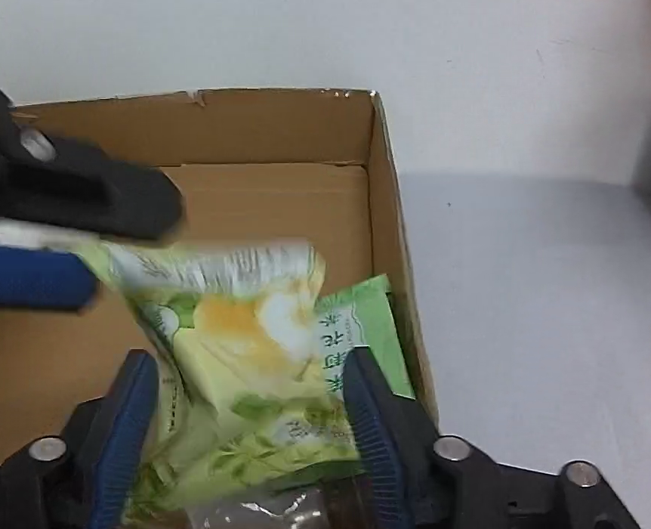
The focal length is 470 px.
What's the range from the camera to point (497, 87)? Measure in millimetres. Point (497, 87) sits about 344 millimetres away.
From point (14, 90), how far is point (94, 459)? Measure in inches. Around 17.0 inches, point to point.
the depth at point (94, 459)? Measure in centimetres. The camera is 7.0 centimetres from point (94, 459).
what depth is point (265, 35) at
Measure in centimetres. Maybe 32.7 centimetres.
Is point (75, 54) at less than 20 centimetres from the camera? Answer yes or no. No
